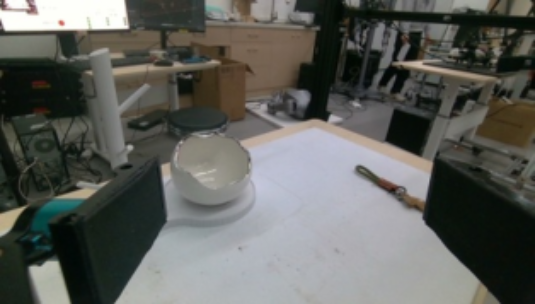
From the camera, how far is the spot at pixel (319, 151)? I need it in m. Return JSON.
{"result_m": 0.72}
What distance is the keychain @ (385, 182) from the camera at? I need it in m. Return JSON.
{"result_m": 0.58}
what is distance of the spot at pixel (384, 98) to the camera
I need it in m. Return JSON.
{"result_m": 3.67}
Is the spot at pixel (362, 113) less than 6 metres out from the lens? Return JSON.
{"result": true}
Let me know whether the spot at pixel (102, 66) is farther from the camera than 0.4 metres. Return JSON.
{"result": false}
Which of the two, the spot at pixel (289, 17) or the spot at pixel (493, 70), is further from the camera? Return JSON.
{"result": "spot at pixel (289, 17)"}
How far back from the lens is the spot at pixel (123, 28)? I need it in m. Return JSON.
{"result_m": 1.63}
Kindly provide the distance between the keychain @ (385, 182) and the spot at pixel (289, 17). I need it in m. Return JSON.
{"result_m": 3.38}
